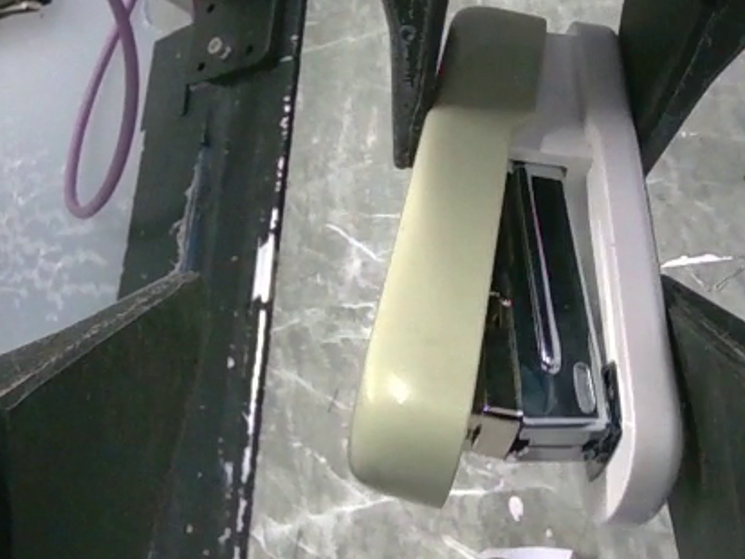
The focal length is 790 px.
1. How wide does the stapler seen at 516,374 measure (cm)?
4.3 cm
2. Camera distance of the stapler seen at 516,374 (cm)?
12.1 cm
